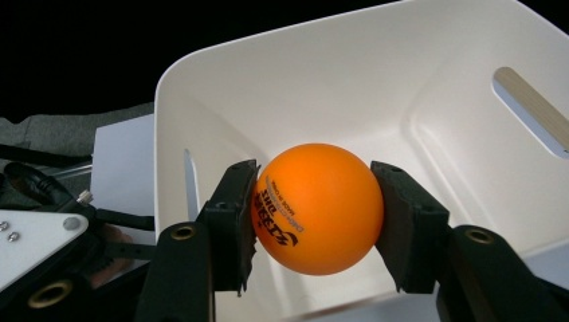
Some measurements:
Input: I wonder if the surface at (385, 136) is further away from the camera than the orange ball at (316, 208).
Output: yes
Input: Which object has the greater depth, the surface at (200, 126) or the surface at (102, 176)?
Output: The surface at (102, 176) is farther.
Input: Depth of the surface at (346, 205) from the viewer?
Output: I'd say 0.065m.
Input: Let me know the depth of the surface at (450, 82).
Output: Looks like 0.271m.
